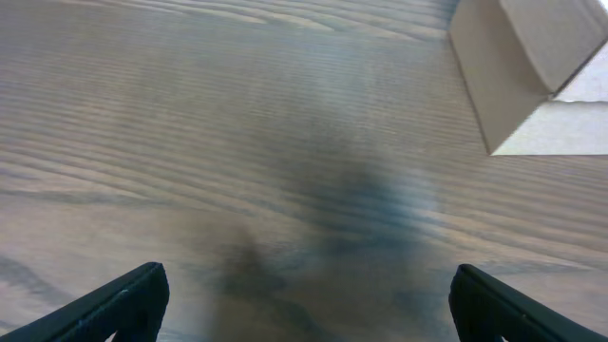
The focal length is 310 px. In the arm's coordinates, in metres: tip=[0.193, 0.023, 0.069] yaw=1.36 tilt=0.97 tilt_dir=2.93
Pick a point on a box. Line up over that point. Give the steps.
Box: pixel (530, 47)
Going straight down, the gripper lands at: (303, 307)
Error right in the image ≈ 0.123 m
Error up in the image ≈ 0.124 m
Image right, in the arm's axes = (cos(yaw), sin(yaw)) = (cos(1.36), sin(1.36)) = (0.209, 0.978)
Image up, in the arm's axes = (-sin(yaw), cos(yaw)) = (-0.978, 0.209)
Move = error right * image right + error up * image up = 0.123 * (0.209, 0.978) + 0.124 * (-0.978, 0.209) = (-0.096, 0.146) m
New position = tip + move = (0.193, 0.023) + (-0.096, 0.146) = (0.097, 0.169) m
Distance to move = sqrt((-0.096)^2 + 0.146^2) = 0.175 m
Already lined up (within 0.02 m)? 0.175 >= 0.02, so no
